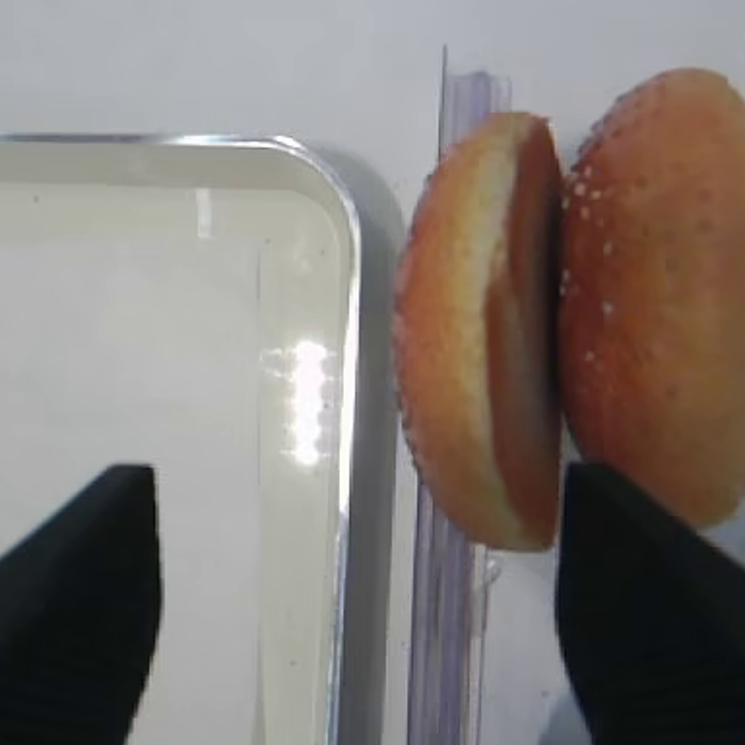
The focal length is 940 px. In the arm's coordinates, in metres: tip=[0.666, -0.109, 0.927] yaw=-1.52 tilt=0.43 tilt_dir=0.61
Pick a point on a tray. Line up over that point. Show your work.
Tray: at (317, 476)
Spot straight below the gripper: (424, 464)
Offset right in the image ≈ -0.044 m
Offset up in the image ≈ -0.018 m
Image right, in the arm's axes = (cos(yaw), sin(yaw)) = (cos(-1.52), sin(-1.52)) = (0.051, -0.999)
Image up, in the arm's axes = (-sin(yaw), cos(yaw)) = (0.999, 0.051)
Move = offset right × image right + offset up × image up = -0.044 × (0.051, -0.999) + (-0.018) × (0.999, 0.051) = (-0.020, 0.043) m
Goal = tip + move = (0.666, -0.109) + (-0.020, 0.043) = (0.646, -0.066) m
Distance to move = √((-0.020)² + 0.043²) = 0.047 m
Lined up already (within 0.02 m)? 0.047 ≥ 0.02, so no
